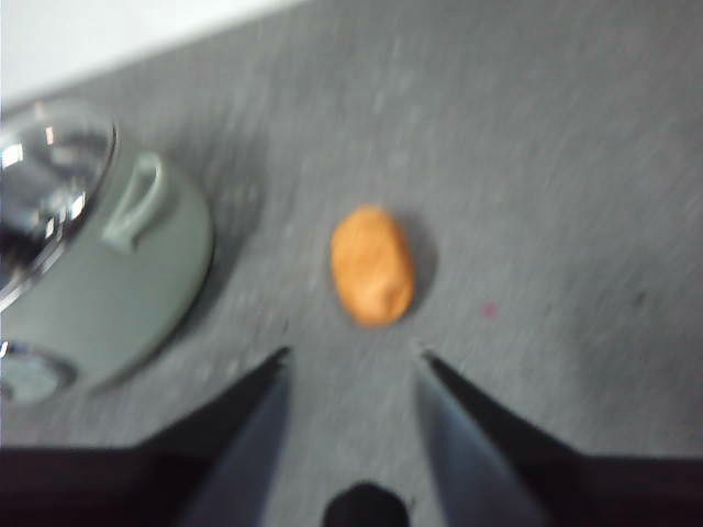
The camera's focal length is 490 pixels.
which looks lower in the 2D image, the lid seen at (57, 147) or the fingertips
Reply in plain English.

In the 2D image, the fingertips appear lower than the lid seen at (57, 147).

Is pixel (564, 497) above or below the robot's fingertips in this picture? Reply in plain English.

Pixel (564, 497) appears below the robot's fingertips in the picture.

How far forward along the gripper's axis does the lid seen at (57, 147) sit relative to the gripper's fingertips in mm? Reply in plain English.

To be level with the lid seen at (57, 147), the gripper must still advance 344 millimeters.

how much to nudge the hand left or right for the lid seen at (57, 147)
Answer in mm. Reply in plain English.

With respect to the gripper tips, the lateral displacement of the lid seen at (57, 147) is 274 millimeters to the left.

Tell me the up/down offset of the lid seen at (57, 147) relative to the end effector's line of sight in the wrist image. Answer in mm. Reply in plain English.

For the arm to point straight at the lid seen at (57, 147), its up/down shift in the gripper's own frame is 6 millimeters up.

